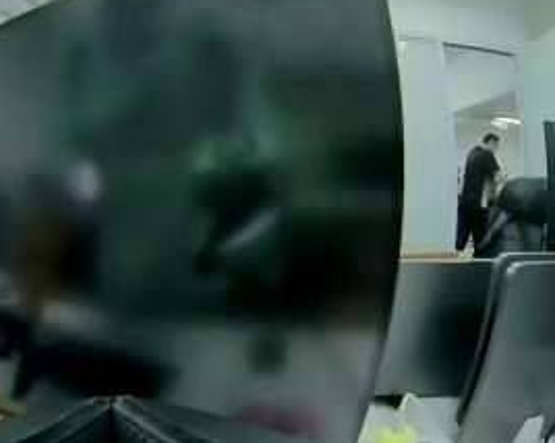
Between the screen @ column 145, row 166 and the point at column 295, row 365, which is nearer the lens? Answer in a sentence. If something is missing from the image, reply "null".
Looking at the point at column 295, row 365 and the screen @ column 145, row 166, what sits nearer the lens is the screen @ column 145, row 166.
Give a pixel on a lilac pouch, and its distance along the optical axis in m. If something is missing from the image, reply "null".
null
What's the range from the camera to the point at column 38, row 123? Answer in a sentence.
Measured from the camera, the point at column 38, row 123 is 0.160 m away.
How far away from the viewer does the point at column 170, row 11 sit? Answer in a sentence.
The estimated depth of the point at column 170, row 11 from the camera is 0.159 m.
